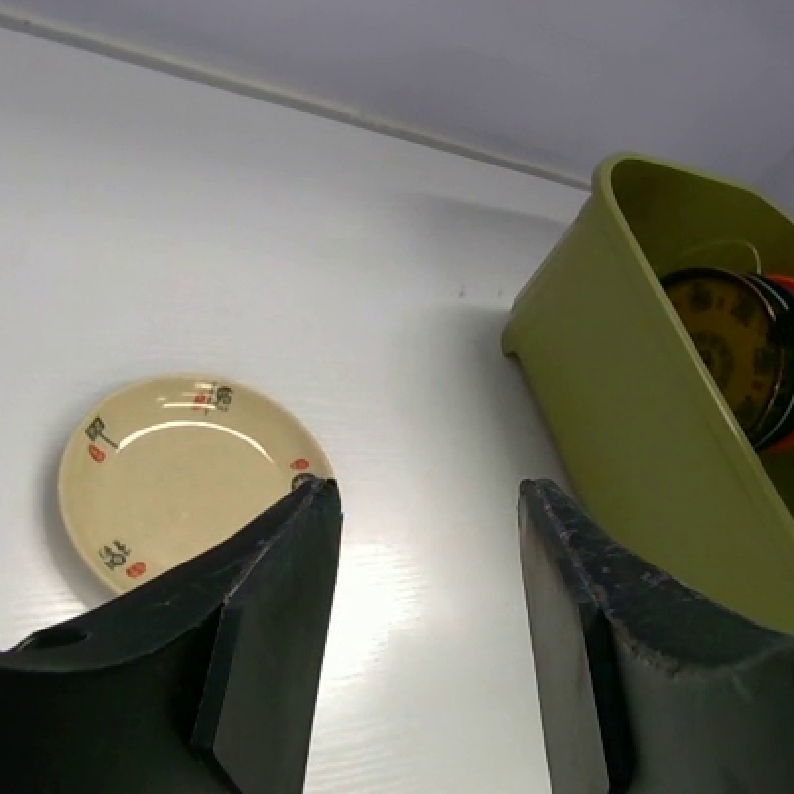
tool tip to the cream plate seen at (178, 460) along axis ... 0.160 m
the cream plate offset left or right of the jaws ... left by 0.145 m
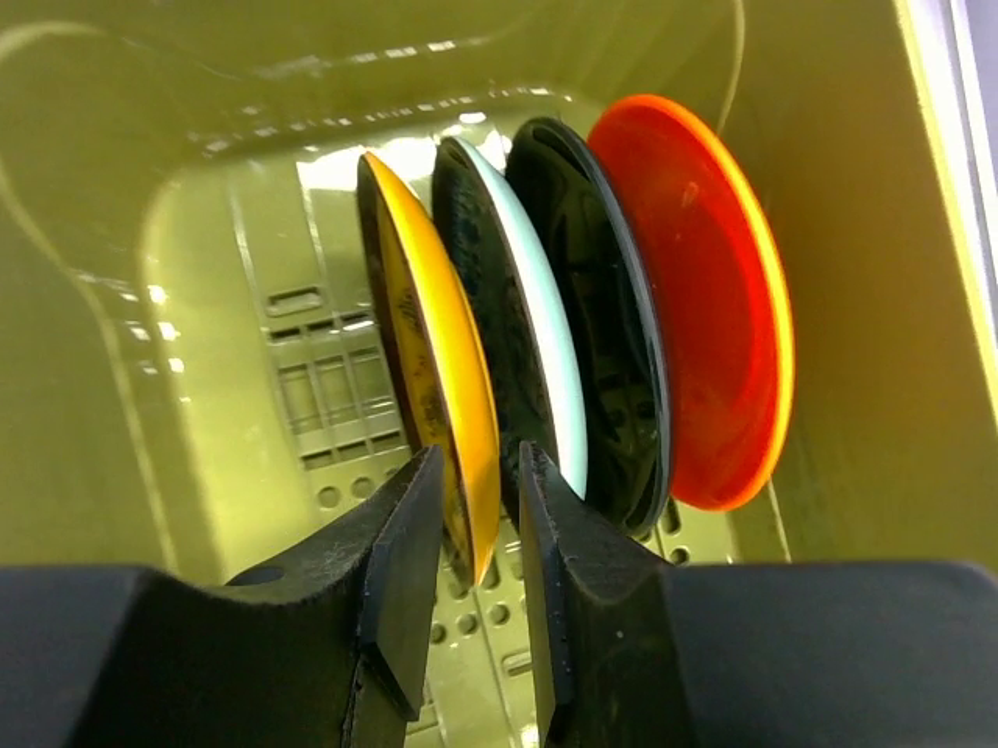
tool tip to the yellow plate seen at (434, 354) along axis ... 0.016 m
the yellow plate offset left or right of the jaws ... left by 0.011 m
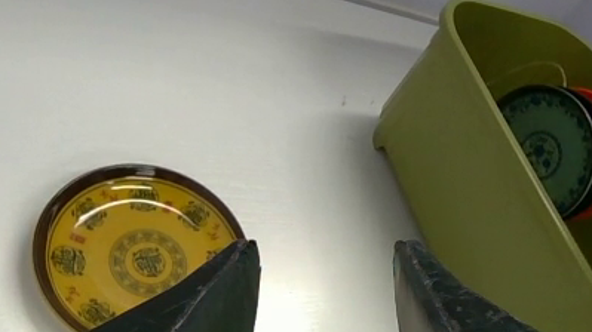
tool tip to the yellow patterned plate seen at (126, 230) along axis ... 0.153 m
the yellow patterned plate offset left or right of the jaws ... left by 0.150 m
